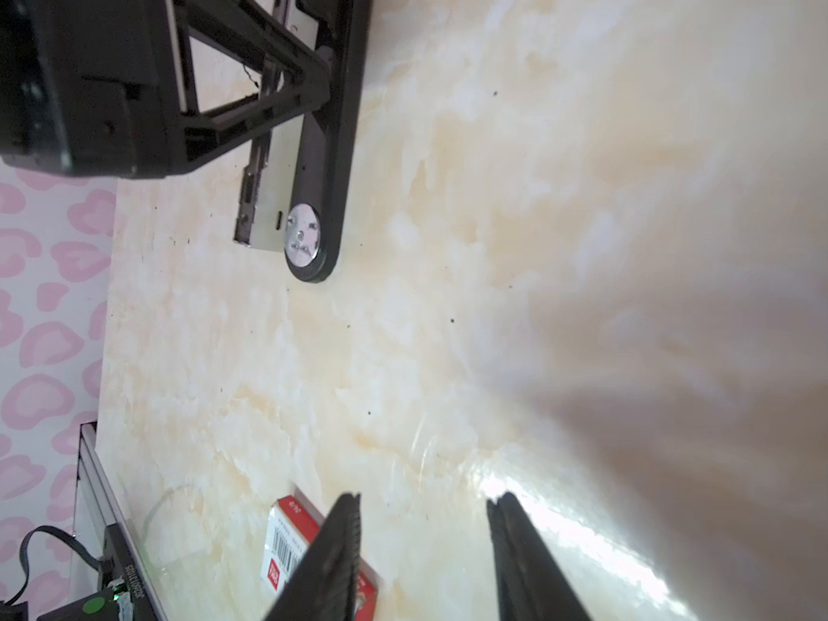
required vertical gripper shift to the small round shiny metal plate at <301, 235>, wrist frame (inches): up by 0.8
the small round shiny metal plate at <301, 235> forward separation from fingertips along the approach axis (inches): 4.9
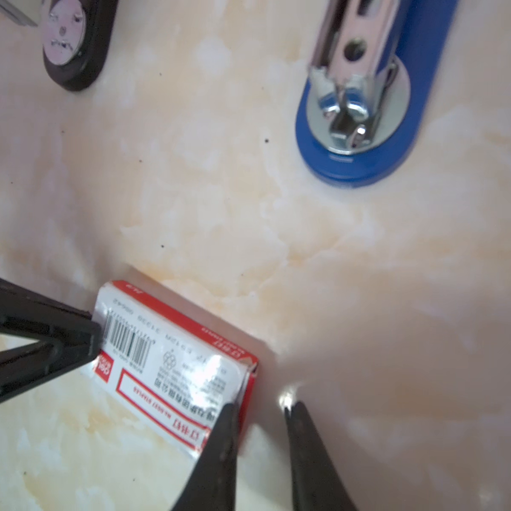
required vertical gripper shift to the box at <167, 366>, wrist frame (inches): up by 0.3
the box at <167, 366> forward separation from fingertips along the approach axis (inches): 0.6
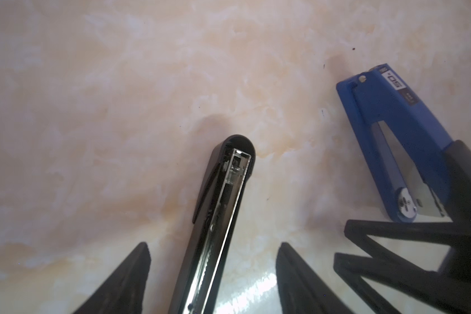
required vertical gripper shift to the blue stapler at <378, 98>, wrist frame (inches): up by 1.9
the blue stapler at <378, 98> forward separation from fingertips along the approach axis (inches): 4.3
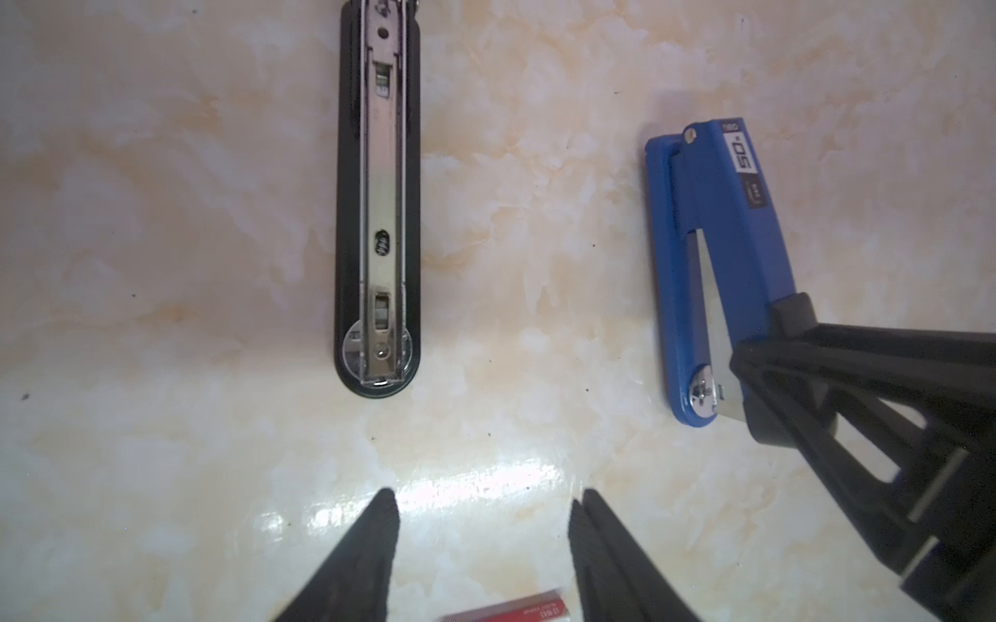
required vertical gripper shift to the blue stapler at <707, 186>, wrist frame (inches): up by 2.5
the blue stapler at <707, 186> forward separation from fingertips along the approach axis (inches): 4.2
